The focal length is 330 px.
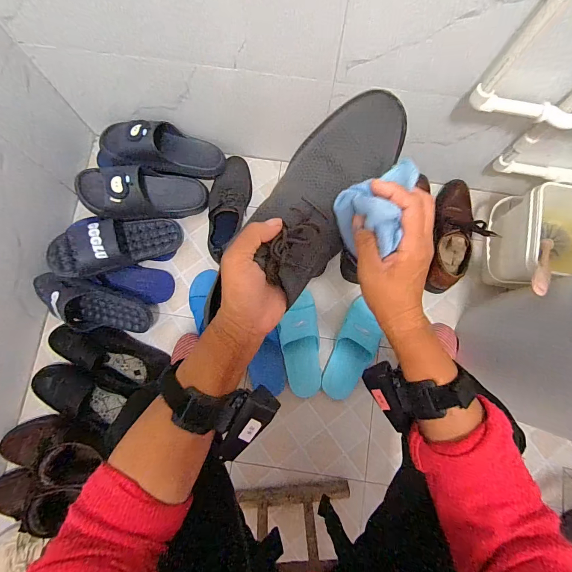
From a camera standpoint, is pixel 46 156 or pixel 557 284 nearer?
pixel 557 284

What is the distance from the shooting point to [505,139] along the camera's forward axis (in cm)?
78.1

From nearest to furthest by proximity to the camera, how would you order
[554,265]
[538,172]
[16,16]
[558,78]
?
[558,78]
[16,16]
[538,172]
[554,265]

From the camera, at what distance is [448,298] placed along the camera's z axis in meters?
0.805

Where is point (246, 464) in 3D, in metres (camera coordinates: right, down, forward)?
(-0.087, 0.398, 0.737)

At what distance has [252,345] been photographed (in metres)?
0.304

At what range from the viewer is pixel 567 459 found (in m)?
0.766

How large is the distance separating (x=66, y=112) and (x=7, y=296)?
442 mm

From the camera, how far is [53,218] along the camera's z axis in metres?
0.810

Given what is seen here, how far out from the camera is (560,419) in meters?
0.548

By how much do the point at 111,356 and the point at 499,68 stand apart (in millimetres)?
924

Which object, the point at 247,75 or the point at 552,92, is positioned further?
the point at 247,75

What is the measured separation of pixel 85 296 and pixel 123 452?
578 millimetres

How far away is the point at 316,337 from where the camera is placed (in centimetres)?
77.4

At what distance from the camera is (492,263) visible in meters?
0.781

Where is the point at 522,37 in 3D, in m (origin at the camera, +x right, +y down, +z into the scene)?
(0.322, -0.338, 0.451)

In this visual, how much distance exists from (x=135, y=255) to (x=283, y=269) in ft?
1.962

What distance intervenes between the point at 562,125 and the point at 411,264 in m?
0.518

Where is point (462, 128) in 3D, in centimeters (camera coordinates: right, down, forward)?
(35.3, -31.6, 66.3)

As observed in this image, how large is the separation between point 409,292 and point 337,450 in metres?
0.600

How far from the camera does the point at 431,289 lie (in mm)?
800

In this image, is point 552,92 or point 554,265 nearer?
point 552,92

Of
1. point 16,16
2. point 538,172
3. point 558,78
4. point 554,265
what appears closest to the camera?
point 558,78
